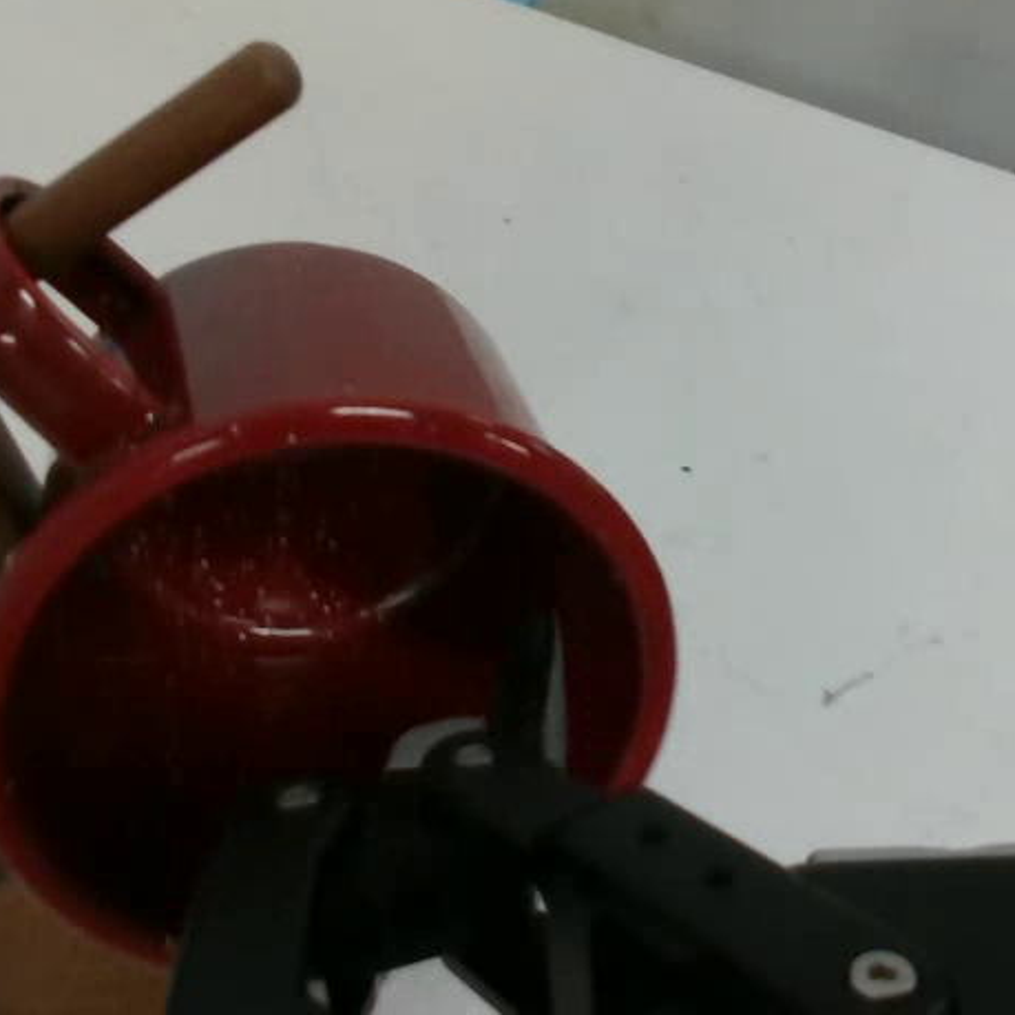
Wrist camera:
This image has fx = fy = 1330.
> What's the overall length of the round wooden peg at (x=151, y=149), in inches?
It comes to about 1.8 in.
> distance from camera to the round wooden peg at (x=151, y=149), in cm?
Its depth is about 17.6 cm.
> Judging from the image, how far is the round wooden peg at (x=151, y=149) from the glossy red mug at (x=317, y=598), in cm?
~11.2 cm
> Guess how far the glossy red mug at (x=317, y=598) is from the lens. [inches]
Depth: 10.5 in.
